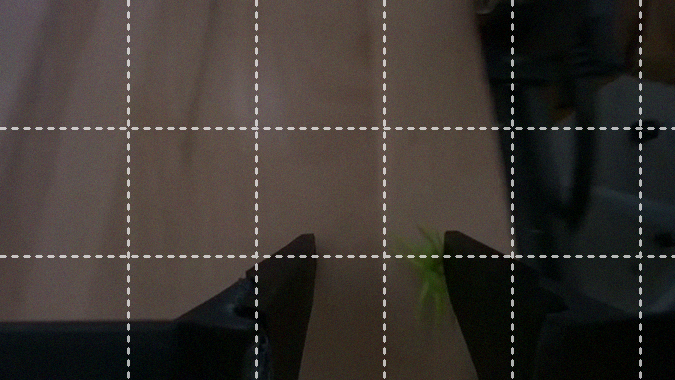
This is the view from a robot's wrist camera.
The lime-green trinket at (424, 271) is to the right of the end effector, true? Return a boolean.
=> true
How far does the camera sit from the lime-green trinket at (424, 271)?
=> roughly 10.8 cm
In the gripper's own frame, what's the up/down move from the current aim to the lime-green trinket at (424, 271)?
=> 0.5 cm down
